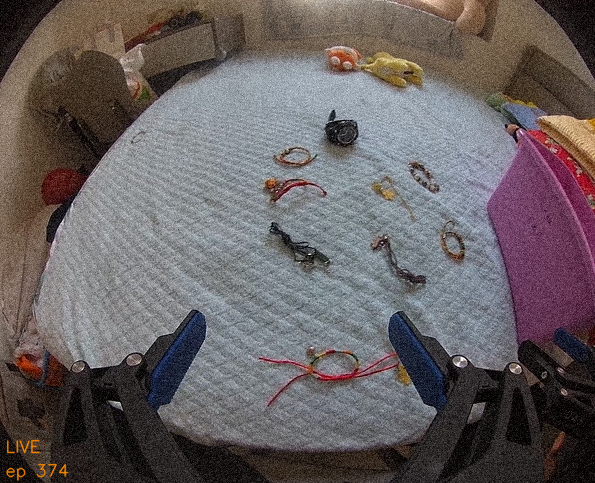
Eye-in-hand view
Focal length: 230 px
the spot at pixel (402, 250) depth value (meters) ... 0.30
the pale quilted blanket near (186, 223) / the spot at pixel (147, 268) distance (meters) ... 0.09
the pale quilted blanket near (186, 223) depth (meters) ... 0.33
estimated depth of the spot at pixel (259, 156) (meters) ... 0.40
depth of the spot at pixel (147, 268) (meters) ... 0.29
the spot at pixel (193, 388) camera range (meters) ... 0.21
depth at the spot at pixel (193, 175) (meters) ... 0.38
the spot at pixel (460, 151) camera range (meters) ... 0.43
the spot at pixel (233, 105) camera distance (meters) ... 0.52
